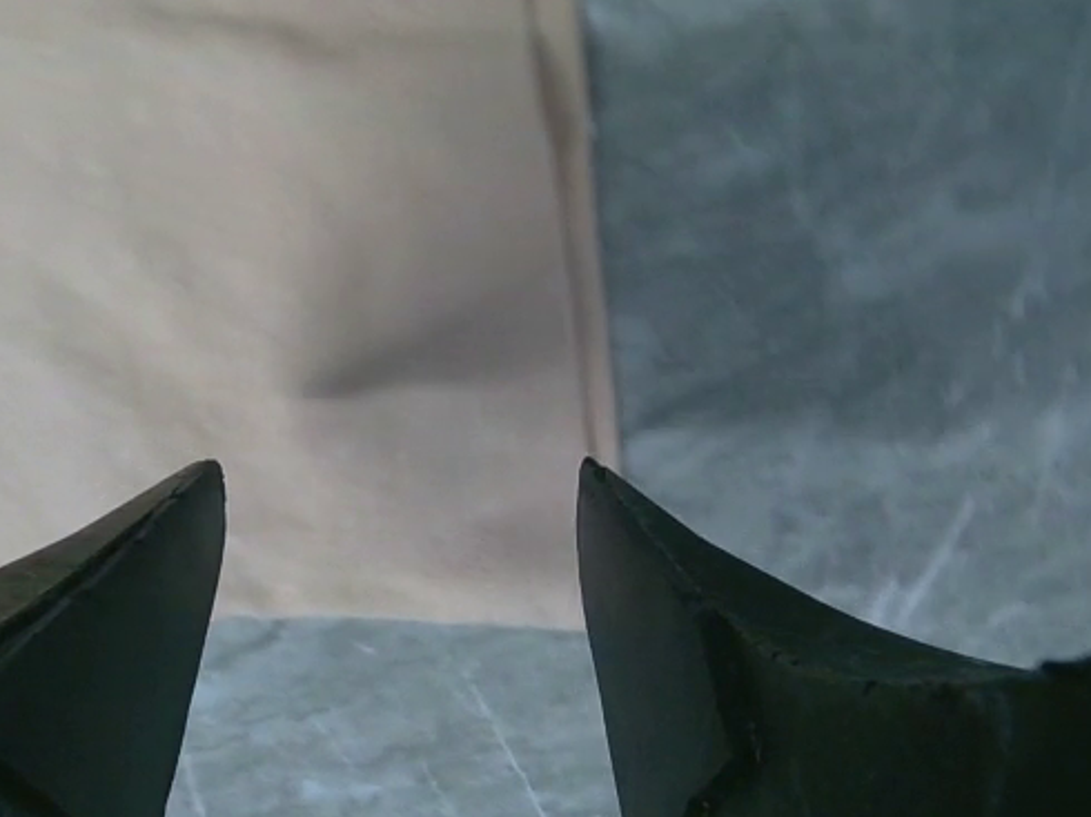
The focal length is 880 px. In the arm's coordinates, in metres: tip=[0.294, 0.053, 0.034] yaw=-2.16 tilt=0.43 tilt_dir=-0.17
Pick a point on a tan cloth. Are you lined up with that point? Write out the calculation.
Tan cloth: pixel (125, 163)
Spot straight below the gripper: (421, 420)
Gap right in the image ~ -0.052 m
Gap up in the image ~ 0.048 m
Image right, in the arm's axes = (cos(yaw), sin(yaw)) = (cos(-2.16), sin(-2.16)) = (-0.556, -0.831)
Image up, in the arm's axes = (-sin(yaw), cos(yaw)) = (0.831, -0.556)
Move = gap right * image right + gap up * image up = -0.052 * (-0.556, -0.831) + 0.048 * (0.831, -0.556) = (0.069, 0.017) m
New position = tip + move = (0.294, 0.053) + (0.069, 0.017) = (0.363, 0.070) m
Distance to move = sqrt(0.069**2 + 0.017**2) = 0.071 m
Lined up (within 0.02 m)? 0.071 >= 0.02, so no
